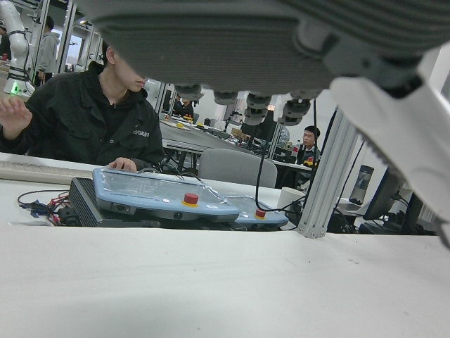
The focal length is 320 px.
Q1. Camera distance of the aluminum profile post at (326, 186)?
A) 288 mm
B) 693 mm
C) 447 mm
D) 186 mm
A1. B)

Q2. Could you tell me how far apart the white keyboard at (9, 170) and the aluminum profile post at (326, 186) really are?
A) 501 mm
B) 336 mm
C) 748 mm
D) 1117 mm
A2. C)

